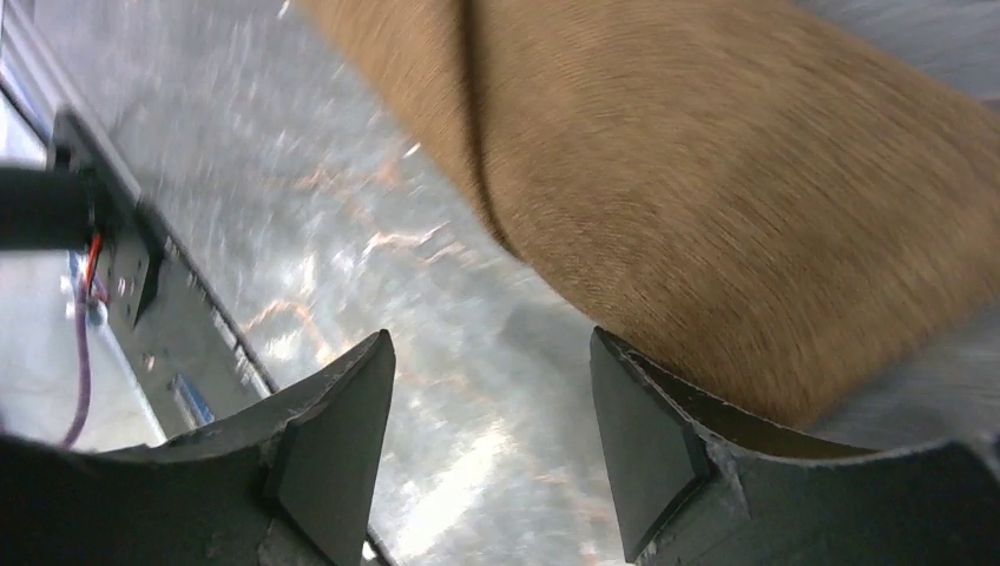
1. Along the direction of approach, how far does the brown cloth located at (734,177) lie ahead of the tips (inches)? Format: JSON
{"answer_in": 0.6}
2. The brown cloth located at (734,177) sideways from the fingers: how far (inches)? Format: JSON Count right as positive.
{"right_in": 2.3}
